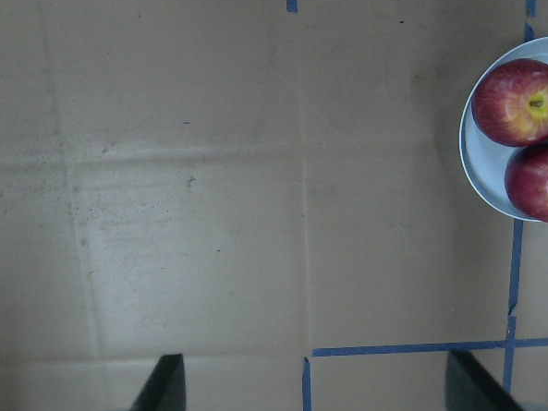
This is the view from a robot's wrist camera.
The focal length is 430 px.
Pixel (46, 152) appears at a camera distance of 448 millimetres.
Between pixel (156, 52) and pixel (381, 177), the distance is 261 millimetres.
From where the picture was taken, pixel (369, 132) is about 440 millimetres away.
